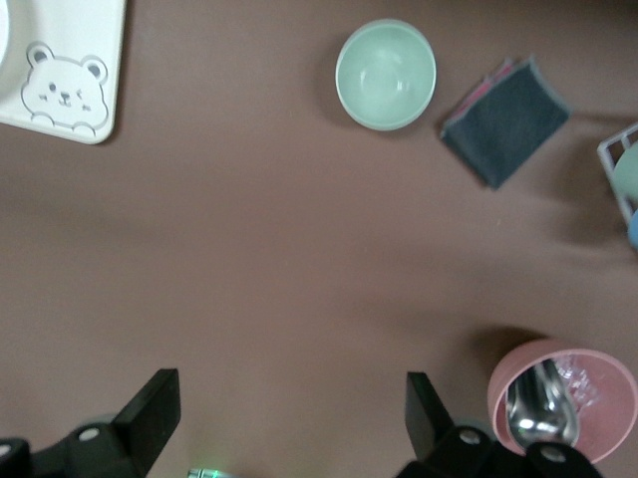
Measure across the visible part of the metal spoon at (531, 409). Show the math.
Actual size ~ 9.0 cm
Edges: (508, 416), (571, 399)
Apparent size = sqrt((571 - 508)**2 + (416 - 399)**2) = 65 px
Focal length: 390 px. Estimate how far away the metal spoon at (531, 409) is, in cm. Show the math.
Depth = focal length * actual size / apparent size = 390 * 9.0 / 65 = 54.0 cm
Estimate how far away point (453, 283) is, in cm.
57.1
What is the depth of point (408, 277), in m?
0.569
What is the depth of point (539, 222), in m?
0.547
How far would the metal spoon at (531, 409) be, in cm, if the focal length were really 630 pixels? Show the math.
Depth = focal length * actual size / apparent size = 630 * 9.0 / 65 = 87.2 cm
